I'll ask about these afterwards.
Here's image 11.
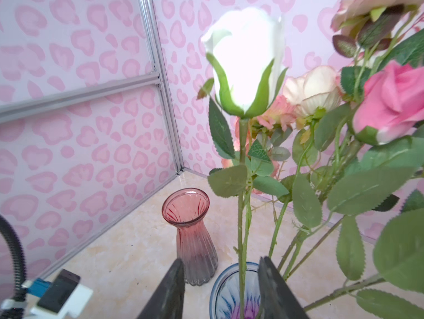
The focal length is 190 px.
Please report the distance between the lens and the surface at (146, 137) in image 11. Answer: 77.8 centimetres
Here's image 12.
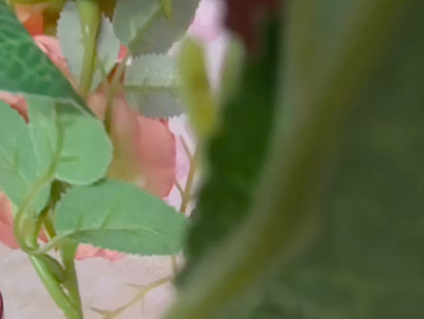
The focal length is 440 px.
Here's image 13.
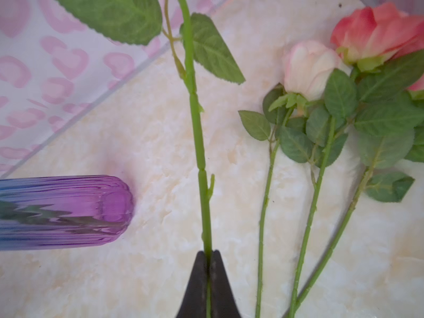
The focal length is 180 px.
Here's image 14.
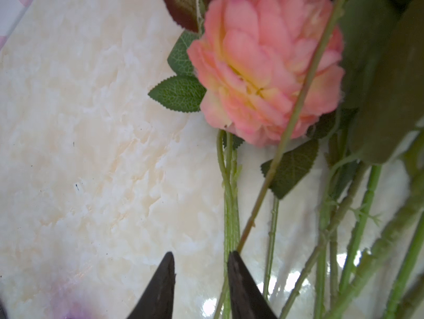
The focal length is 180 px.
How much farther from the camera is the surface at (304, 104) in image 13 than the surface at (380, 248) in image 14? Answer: 9.1 centimetres
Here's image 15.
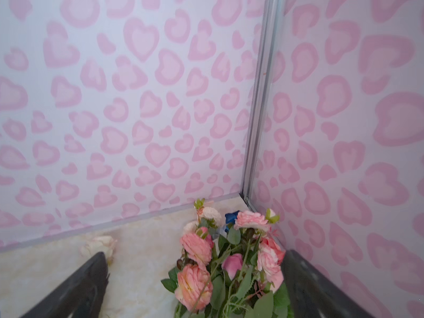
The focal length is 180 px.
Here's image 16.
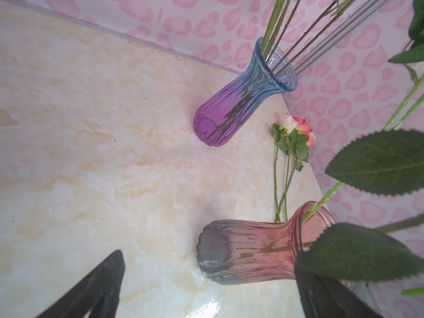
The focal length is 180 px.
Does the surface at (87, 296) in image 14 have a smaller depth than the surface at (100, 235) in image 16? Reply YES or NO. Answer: YES
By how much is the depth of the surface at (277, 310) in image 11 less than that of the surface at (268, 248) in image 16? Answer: 17.1 centimetres
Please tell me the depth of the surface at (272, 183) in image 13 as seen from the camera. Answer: 24.0 centimetres
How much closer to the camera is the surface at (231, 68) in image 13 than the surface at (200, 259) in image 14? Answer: 6.2 centimetres
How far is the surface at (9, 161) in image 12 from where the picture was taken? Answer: 13.0 centimetres
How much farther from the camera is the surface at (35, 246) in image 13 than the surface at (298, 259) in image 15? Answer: 10.7 centimetres
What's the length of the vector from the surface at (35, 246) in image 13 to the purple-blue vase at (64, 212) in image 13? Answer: 4.1 centimetres
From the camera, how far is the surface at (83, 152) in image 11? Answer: 61.6 centimetres
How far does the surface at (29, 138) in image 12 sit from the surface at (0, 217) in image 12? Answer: 3.2 centimetres
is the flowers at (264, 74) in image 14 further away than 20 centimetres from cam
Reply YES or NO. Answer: NO
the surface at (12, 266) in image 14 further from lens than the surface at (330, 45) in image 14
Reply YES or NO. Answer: YES
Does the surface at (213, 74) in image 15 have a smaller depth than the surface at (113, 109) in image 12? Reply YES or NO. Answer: NO
